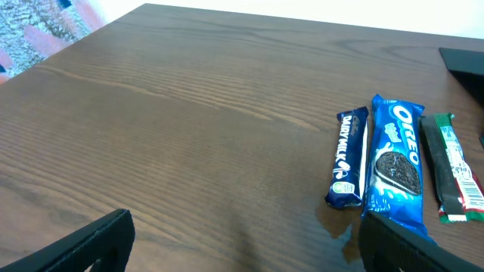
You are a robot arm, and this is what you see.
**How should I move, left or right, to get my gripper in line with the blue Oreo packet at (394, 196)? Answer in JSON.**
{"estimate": "right"}

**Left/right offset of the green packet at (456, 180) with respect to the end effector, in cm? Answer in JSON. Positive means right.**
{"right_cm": 19.9}

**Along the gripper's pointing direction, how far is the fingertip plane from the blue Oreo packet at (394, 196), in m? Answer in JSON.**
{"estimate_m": 0.088}

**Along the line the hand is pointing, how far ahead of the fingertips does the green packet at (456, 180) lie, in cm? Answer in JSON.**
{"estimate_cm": 11.6}

